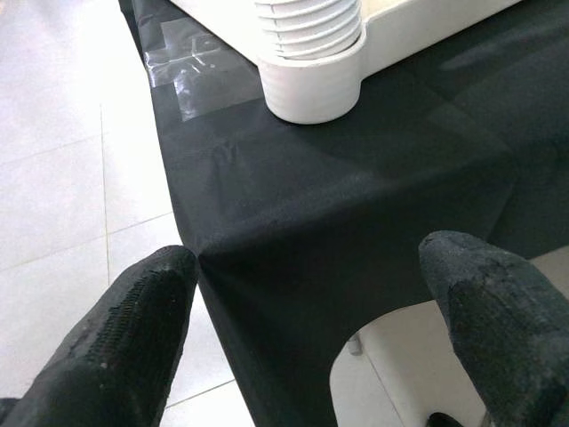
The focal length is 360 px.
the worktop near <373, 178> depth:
19.3 cm.
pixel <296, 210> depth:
18.6 cm.
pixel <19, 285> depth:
104.3 cm.
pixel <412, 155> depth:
20.0 cm.
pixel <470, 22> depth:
25.2 cm.
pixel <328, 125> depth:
22.1 cm.
